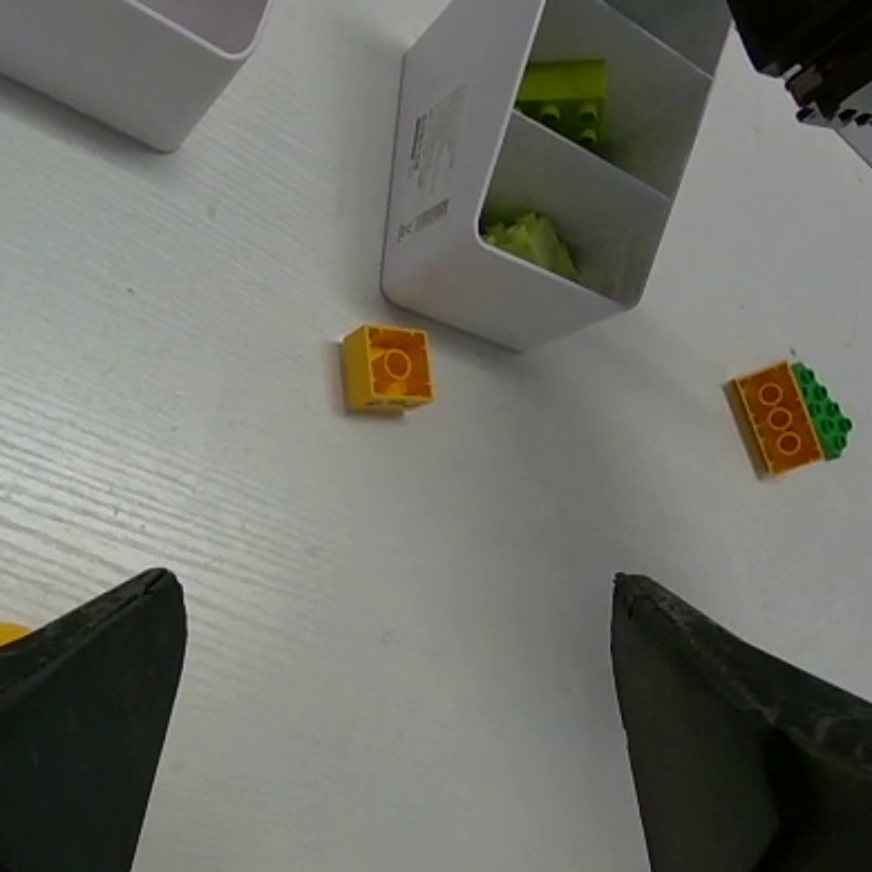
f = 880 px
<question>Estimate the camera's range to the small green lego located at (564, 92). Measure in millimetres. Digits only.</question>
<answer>374</answer>
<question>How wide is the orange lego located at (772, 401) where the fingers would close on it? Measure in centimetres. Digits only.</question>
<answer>3.4</answer>
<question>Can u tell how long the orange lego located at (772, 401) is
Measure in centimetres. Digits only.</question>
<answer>6.1</answer>
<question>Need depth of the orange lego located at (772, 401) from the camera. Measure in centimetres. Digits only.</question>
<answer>53.0</answer>
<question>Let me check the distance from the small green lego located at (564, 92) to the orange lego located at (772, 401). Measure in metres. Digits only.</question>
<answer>0.246</answer>
